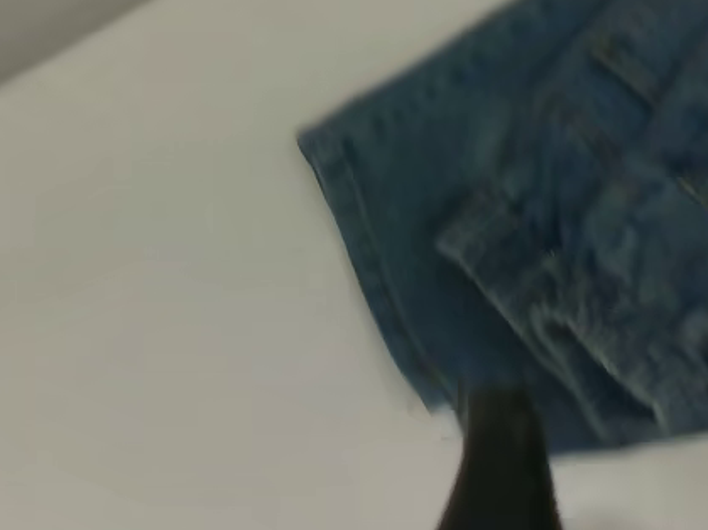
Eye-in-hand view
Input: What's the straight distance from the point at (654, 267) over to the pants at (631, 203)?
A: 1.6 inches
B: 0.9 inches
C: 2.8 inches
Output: A
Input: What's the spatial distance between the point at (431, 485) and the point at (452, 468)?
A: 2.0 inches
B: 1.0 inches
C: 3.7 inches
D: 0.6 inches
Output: D
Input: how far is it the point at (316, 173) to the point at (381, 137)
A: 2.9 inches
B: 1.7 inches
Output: B
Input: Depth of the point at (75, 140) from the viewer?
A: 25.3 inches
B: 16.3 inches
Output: A
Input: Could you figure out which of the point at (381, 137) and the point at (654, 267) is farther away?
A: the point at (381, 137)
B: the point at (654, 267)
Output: A
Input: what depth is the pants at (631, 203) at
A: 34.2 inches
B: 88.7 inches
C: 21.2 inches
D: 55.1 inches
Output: C
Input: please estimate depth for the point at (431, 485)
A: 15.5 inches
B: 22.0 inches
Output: B
